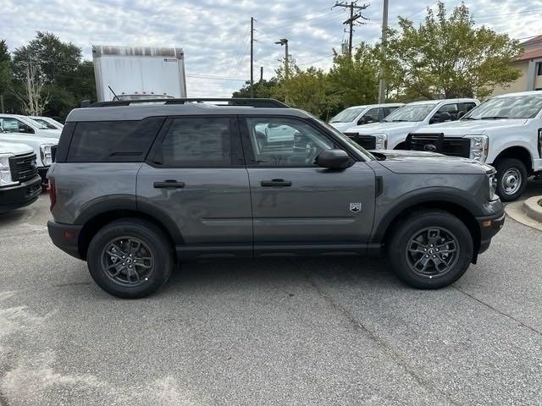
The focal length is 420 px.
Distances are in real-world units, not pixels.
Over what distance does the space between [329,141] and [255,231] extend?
3.57 ft

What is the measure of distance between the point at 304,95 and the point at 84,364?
1104 inches

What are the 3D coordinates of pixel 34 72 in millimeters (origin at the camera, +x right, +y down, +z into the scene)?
(-24767, -13690, 44281)

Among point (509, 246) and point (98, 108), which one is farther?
point (509, 246)

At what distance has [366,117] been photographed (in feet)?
44.2

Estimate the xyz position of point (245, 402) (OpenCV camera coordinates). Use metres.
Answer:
(-0.16, 1.21, 2.56)

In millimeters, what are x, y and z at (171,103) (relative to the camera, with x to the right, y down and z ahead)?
(-986, -986, 4195)

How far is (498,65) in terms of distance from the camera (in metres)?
14.9

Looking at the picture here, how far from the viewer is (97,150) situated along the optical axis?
3916mm

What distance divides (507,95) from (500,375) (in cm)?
783

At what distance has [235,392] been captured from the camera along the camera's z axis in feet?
8.69

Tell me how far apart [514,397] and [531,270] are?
2.46 metres

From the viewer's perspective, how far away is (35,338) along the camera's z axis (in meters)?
3.34

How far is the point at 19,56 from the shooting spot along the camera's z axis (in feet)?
205

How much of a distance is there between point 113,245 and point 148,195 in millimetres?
608

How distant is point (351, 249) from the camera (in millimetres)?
4016

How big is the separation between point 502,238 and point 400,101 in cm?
1506

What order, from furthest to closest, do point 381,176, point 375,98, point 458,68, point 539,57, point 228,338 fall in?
point 539,57, point 375,98, point 458,68, point 381,176, point 228,338

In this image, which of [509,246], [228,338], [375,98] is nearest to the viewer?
[228,338]

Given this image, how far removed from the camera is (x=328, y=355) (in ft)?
9.91

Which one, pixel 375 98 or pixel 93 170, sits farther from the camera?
pixel 375 98

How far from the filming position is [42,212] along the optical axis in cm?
798

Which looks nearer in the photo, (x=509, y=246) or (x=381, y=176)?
(x=381, y=176)
